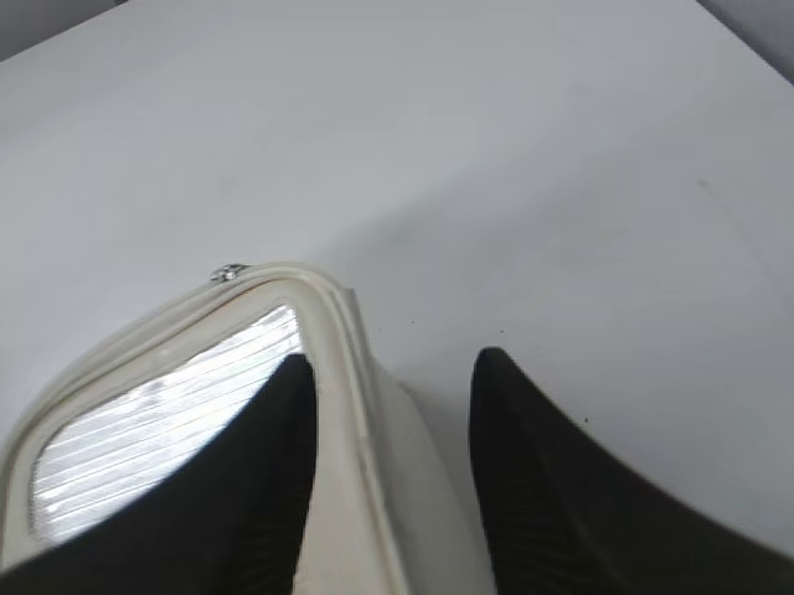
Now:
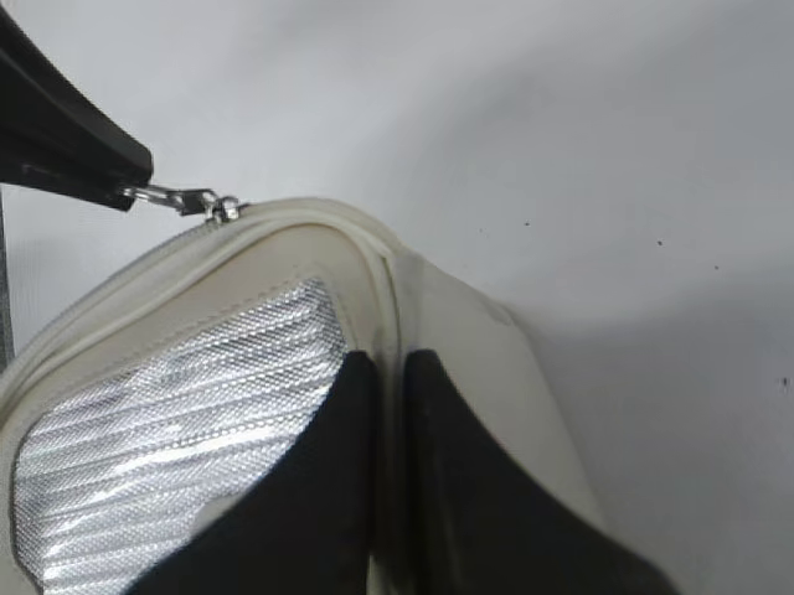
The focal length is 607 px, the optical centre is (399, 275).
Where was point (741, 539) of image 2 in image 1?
hidden
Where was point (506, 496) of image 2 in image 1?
on the gripper
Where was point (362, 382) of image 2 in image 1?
on the gripper
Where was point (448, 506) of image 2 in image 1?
on the gripper
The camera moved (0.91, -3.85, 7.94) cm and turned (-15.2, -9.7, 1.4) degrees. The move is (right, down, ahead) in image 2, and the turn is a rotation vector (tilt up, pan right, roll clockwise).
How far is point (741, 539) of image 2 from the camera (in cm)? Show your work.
In image 1: hidden, so can't triangulate
Estimated depth ≈ 19.9 cm
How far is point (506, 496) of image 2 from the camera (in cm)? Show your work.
In image 1: it moves with the camera, so can't triangulate
Estimated depth ≈ 7.2 cm
